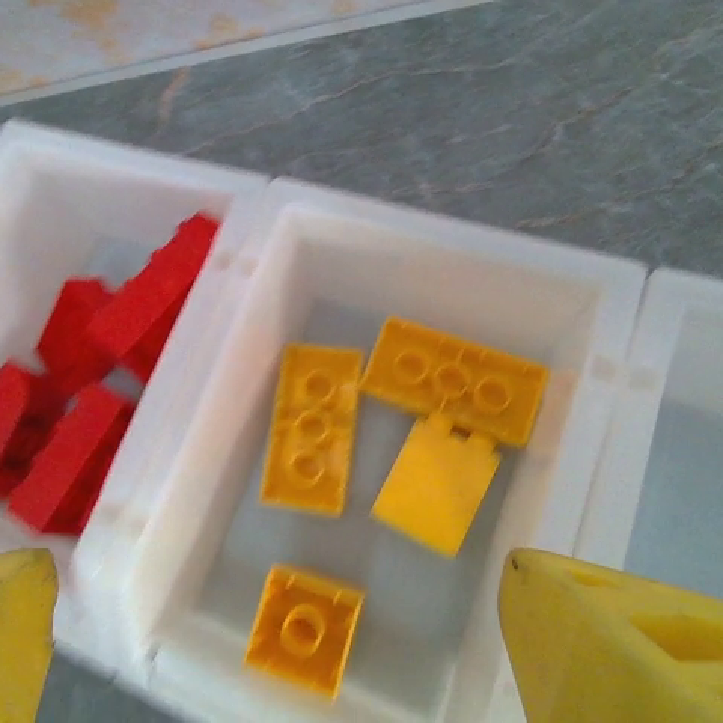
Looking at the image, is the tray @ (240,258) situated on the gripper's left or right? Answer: Left
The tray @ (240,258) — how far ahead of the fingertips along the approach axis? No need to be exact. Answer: 12 centimetres
